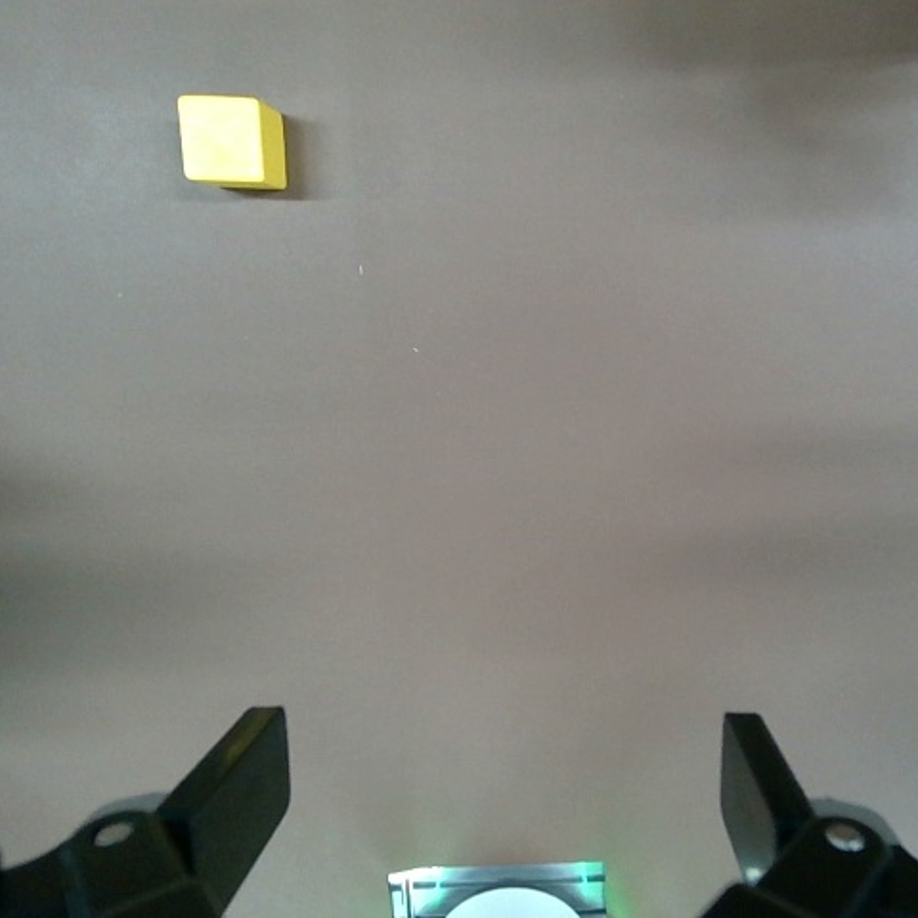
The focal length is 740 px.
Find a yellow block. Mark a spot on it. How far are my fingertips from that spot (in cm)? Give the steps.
Where the fingertips would meet: at (512, 731), depth ≈ 16.4 cm
Yellow block: at (232, 132), depth ≈ 45.5 cm
Forward = object depth − fingertip depth = 45.5 − 16.4 = 29.1 cm
Right of the fingertips ≈ -19.3 cm
Down from the fingertips ≈ -26.4 cm
Distance = √(forward² + right² + down²) = √(29.1² + (-19.3)² + (-26.4)²) = 43.8 cm
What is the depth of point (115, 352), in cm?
53.5
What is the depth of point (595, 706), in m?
0.631
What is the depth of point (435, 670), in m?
0.614
